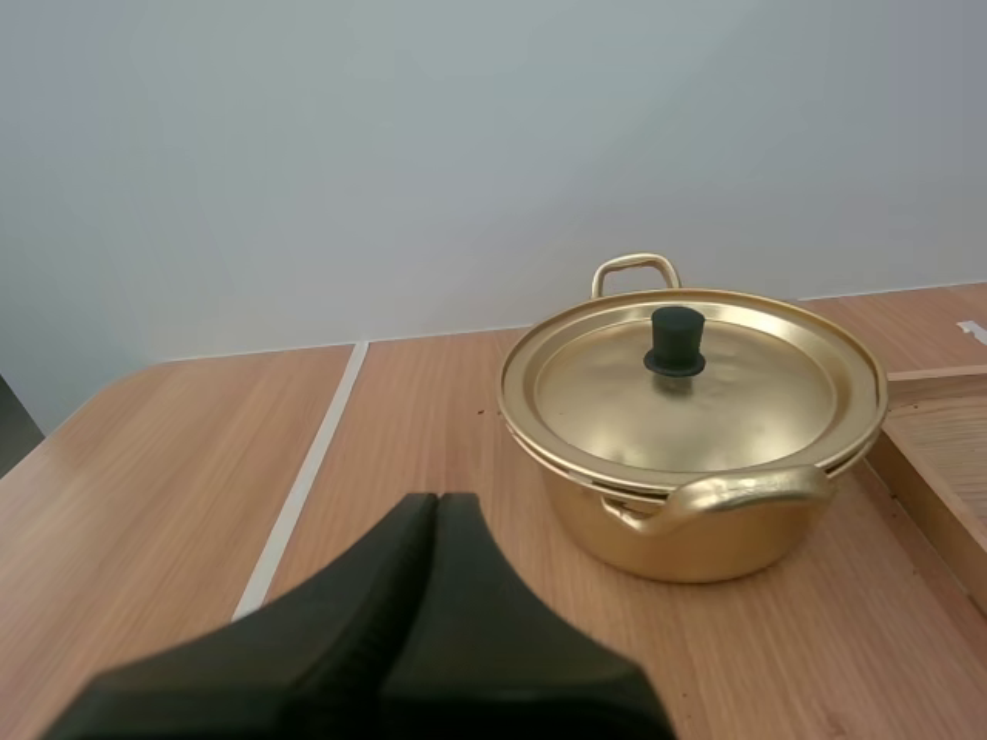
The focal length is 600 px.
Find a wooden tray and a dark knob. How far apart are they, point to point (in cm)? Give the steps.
Wooden tray: at (930, 450), depth ≈ 30.6 cm
Dark knob: at (673, 355), depth ≈ 26.7 cm
Difference in the image plane ≈ 15.2 cm
Depth difference = 30.6 - 26.7 = 3.9 cm
Straight-line distance = √(difference in the image plane² + depth difference²) = √(15.2² + 3.9²) = 15.7 cm
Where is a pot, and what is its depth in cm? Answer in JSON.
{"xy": [690, 420], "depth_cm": 24.6}
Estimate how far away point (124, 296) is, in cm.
49.3
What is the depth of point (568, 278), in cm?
47.7
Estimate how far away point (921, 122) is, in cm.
41.1
